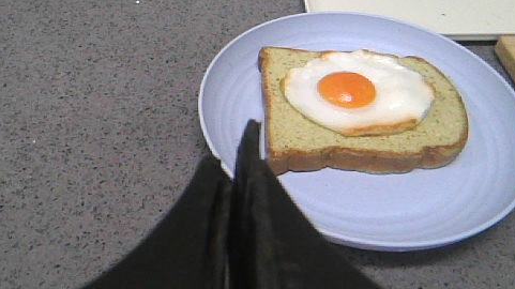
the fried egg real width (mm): 104
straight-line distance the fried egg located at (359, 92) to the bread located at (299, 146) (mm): 60
